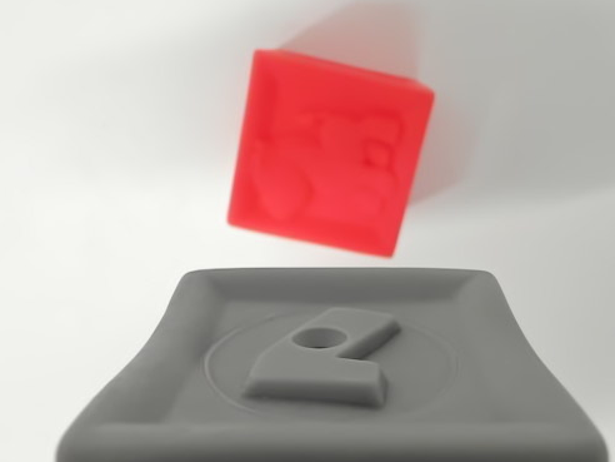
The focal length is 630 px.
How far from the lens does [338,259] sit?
0.26 m

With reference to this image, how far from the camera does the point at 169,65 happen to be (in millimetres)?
239

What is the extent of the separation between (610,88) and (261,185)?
5.37 inches

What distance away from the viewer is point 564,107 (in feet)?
0.77

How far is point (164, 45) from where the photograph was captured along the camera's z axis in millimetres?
238

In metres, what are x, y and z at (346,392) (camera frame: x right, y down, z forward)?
(0.005, 0.020, 0.078)

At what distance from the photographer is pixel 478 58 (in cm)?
23.1

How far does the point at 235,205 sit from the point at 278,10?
0.260 ft

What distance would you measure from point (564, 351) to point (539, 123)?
9.6 centimetres

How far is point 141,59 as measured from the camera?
0.785ft

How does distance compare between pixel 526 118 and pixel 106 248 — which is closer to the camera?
pixel 526 118

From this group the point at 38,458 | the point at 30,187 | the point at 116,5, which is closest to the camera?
the point at 116,5

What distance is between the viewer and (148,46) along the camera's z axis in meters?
0.24

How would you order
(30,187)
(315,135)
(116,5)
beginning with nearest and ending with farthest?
(315,135) → (116,5) → (30,187)

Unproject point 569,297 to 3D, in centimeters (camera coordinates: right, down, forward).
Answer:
(10.7, 2.7, 25.3)

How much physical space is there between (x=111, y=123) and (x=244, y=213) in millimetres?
80

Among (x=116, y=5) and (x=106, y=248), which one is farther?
(x=106, y=248)

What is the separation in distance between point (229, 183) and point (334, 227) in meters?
0.07

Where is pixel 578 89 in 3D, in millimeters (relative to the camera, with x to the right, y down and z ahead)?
(100, -52, 232)

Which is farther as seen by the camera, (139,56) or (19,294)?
(19,294)

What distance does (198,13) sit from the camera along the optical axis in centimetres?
23.4

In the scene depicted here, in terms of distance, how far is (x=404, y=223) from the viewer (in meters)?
0.25
